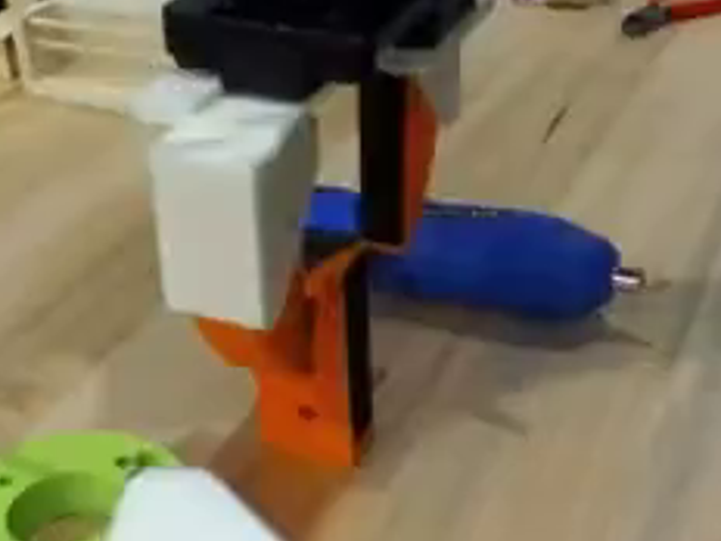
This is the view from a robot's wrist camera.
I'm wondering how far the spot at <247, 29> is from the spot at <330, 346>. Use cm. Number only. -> 13.2
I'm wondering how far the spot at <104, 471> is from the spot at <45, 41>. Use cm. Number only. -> 42.3
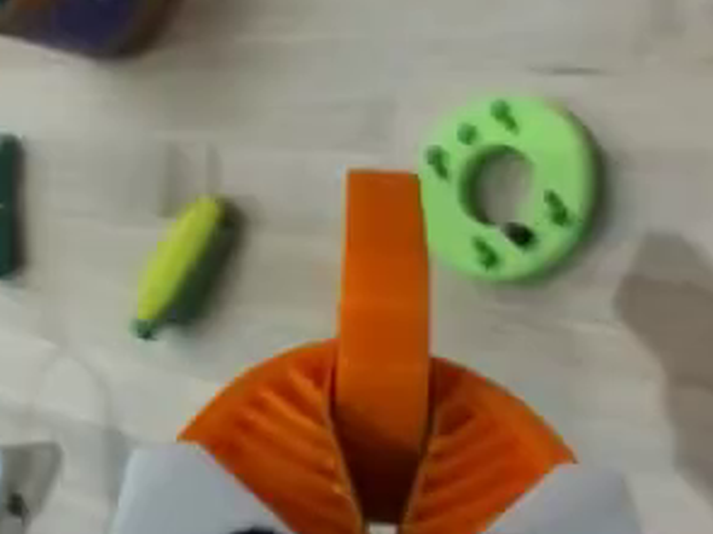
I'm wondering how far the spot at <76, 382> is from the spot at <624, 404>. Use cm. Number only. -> 35.6
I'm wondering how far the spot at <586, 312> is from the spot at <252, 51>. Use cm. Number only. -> 25.2
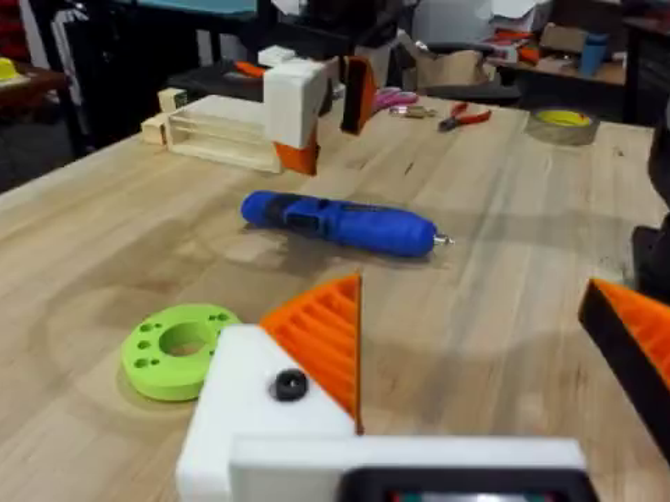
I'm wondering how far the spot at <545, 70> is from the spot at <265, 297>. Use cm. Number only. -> 200.5
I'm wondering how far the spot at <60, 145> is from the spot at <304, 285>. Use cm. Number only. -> 301.0
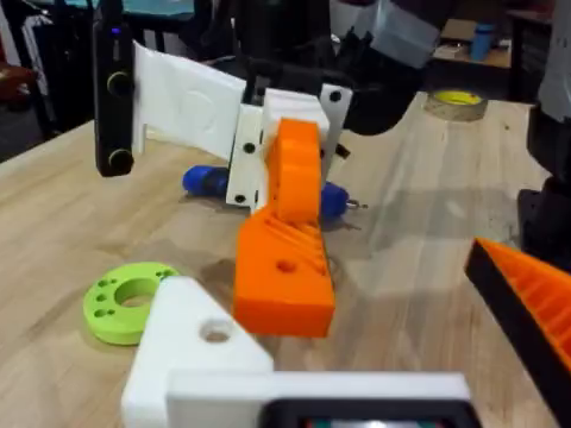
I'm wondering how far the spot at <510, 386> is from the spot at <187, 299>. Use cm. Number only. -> 28.1
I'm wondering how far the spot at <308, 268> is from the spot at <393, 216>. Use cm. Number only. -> 36.5
